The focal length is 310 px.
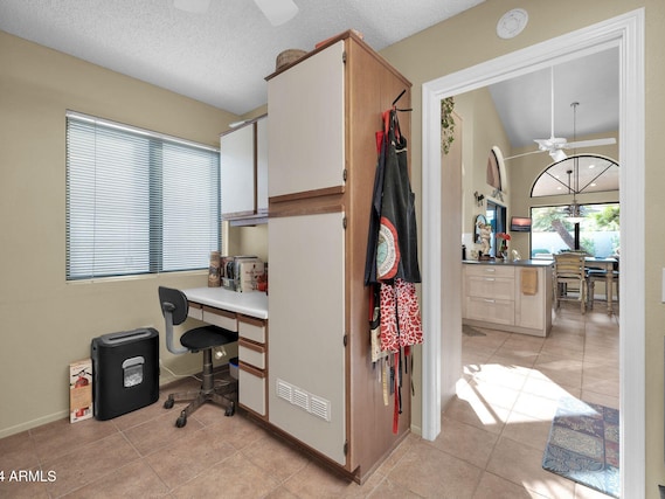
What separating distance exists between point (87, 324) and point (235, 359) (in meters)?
1.19

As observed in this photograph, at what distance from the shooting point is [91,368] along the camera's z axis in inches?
93.7

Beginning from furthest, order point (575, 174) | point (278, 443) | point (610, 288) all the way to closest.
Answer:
point (575, 174) > point (610, 288) > point (278, 443)

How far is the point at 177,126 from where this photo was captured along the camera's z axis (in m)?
2.95

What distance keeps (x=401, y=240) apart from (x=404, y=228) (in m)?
0.07

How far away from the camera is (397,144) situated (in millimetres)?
1684

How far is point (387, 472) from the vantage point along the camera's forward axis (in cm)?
169

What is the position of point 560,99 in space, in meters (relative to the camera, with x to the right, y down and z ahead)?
(3.94, -2.58, 5.07)

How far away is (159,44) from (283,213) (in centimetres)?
156

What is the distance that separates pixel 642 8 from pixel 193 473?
3149 millimetres

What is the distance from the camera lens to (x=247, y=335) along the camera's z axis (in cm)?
212

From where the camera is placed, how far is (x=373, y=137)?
5.56 ft

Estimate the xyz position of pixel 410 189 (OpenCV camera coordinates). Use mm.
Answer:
(478, -360, 1820)

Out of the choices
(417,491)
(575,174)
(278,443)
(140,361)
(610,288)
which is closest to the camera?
(417,491)

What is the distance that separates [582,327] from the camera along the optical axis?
169 inches

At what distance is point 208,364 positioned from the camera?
2.48m

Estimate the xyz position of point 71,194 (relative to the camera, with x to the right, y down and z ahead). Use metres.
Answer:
(-1.96, -0.42, 2.41)

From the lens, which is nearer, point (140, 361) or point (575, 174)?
point (140, 361)

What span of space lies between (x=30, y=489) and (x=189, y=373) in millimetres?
1351

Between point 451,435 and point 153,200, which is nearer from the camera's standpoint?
point 451,435

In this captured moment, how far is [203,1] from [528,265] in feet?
14.1

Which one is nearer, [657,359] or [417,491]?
[657,359]

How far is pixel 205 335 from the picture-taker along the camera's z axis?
2423 millimetres
